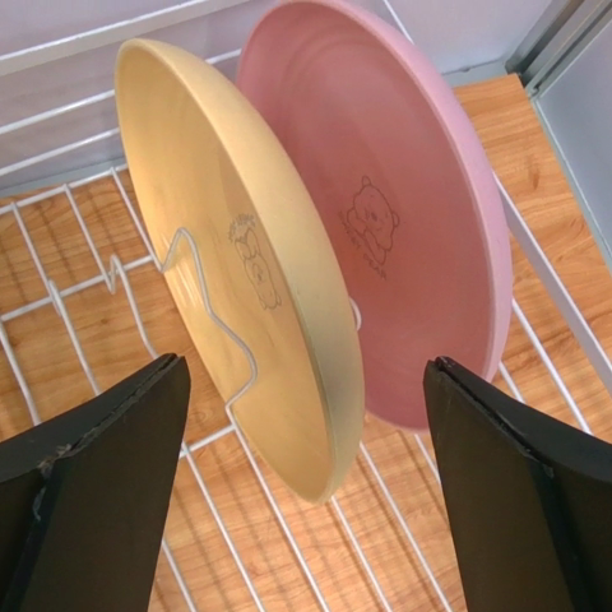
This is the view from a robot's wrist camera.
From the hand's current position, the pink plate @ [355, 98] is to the right.
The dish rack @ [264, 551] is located 209 mm from the end effector's fingertips.
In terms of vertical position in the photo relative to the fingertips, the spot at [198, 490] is further down.
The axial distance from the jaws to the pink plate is 122 mm.
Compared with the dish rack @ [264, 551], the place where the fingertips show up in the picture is higher.
